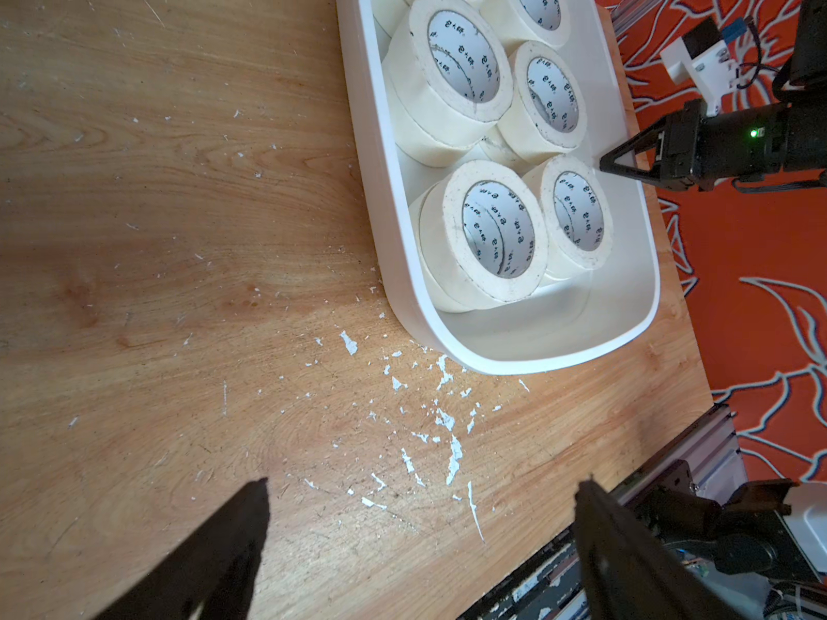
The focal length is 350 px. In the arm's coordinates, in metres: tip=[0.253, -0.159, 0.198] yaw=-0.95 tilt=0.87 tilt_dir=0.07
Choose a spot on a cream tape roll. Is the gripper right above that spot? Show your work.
Cream tape roll: pixel (464, 63)
Where the gripper would land: (281, 435)
Error right in the picture ≈ 0.121 m
Error up in the picture ≈ 0.302 m
Picture right, in the arm's axes = (cos(yaw), sin(yaw)) = (cos(-0.95), sin(-0.95)) = (0.582, -0.813)
Picture up, in the arm's axes = (-sin(yaw), cos(yaw)) = (0.813, 0.582)
Move = error right * picture right + error up * picture up = 0.121 * (0.582, -0.813) + 0.302 * (0.813, 0.582) = (0.316, 0.077) m
New position = tip + move = (0.253, -0.159) + (0.316, 0.077) = (0.569, -0.082) m
Length of the move = sqrt(0.316^2 + 0.077^2) = 0.325 m
Lined up (within 0.02 m)? 0.325 >= 0.02, so no
